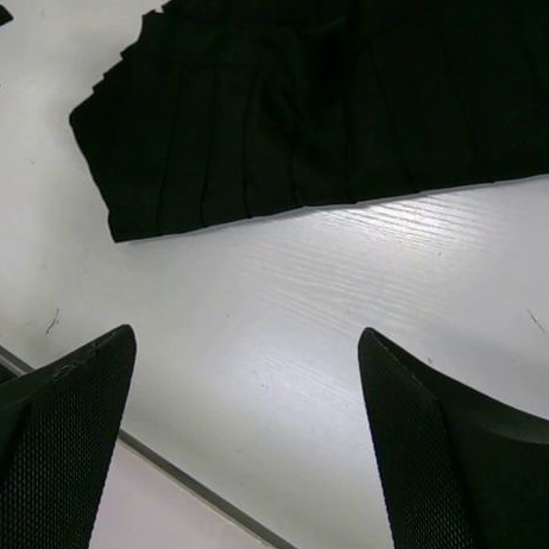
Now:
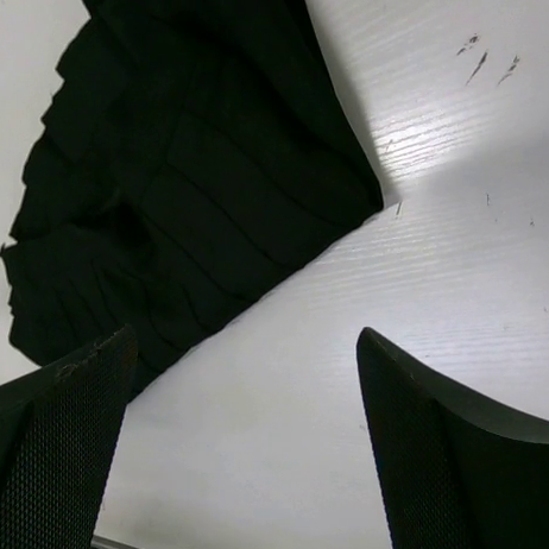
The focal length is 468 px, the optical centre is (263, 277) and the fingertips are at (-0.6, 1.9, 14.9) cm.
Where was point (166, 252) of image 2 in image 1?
[359, 100]
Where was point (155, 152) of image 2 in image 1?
out of view
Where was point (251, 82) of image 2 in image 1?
out of view
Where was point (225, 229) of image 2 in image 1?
[449, 106]
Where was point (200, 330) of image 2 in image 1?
[340, 192]
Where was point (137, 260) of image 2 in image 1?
[312, 95]
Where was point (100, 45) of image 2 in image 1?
out of view
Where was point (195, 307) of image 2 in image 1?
[351, 165]
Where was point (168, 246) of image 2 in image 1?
[369, 94]
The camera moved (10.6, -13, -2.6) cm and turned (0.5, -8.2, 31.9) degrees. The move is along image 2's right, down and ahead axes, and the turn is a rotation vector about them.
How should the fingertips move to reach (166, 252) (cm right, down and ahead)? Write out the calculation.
In image 1: (359, 100)
Lens distortion: small
Without the rotation = (359, 100) rotated by (-0.5, 8.2, -31.9) degrees = (316, 58)
Disparity in y = 58 - 252 = -194 px
Pixels from centre = 58 - 277 = -219 px
Depth = (focal length * move down - pixels from centre * move ahead) / disparity = (468 * (-13) - (-219) * (-2.6)) / (-194) = (-6084 - 569.4) / (-194) = -6653.4 / (-194) = 34.3 cm
Right of the camera = (x - centre x) * depth / focal length = (166 - 263) * 34.3 / 468 = -7.1 cm
Down from the camera = (y - centre y) * depth / focal length = (252 - 277) * 34.3 / 468 = -1.8 cm
Offset = (right, down, depth) - fingertips = (-7.1, -1.8, 34.3) - (-0.6, 1.9, 14.9) = (-6.5, -3.7, 19.4) cm
Would the fingertips close on that exact spot? no
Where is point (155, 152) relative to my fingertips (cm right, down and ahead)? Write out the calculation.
In image 1: out of view, so can't triangulate
Depth: about 30.7 cm
Right of the camera = (x - centre x) * depth / focal length = (155 - 263) * 30.7 / 468 = -7.1 cm
Down from the camera = (y - centre y) * depth / focal length = (152 - 277) * 30.7 / 468 = -8.2 cm
Offset = (right, down, depth) - fingertips = (-7.1, -8.2, 30.7) - (-0.6, 1.9, 14.9) = (-6.5, -10.1, 15.8) cm
Would the fingertips close on that exact spot? no
